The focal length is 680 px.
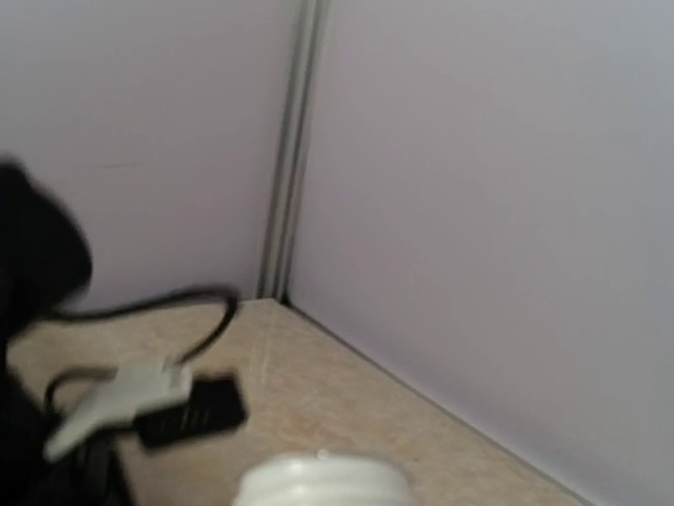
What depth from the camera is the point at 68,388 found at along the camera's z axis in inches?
24.34

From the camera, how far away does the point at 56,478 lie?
0.265 m

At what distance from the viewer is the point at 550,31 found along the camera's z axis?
2.086 feet

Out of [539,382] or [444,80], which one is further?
[444,80]

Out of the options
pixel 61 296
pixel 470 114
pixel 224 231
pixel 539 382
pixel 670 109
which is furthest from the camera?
pixel 224 231

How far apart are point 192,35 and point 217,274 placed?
0.334m

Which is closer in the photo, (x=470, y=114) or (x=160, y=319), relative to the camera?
(x=470, y=114)

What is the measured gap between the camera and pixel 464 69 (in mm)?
723

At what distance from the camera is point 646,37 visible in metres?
0.561

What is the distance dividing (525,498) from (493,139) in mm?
361

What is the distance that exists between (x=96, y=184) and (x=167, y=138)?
0.109m

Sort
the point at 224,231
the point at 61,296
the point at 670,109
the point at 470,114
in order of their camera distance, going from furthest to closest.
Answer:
the point at 224,231, the point at 470,114, the point at 670,109, the point at 61,296

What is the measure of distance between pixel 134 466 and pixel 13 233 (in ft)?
1.110

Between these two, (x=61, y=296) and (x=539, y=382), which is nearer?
(x=61, y=296)

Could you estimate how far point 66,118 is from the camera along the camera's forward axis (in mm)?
741

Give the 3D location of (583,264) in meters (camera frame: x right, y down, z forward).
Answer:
(0.235, 0.010, 0.624)

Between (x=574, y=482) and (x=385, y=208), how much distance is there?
0.385m

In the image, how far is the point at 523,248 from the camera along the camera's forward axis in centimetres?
67.6

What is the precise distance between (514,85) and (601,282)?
0.717ft

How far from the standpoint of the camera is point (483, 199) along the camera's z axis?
71.1cm

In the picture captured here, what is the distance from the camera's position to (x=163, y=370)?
0.312 metres

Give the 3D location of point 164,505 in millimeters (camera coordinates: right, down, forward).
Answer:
(-131, 192, 485)

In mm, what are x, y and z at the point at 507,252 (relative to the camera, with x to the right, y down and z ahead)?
(177, -1, 691)
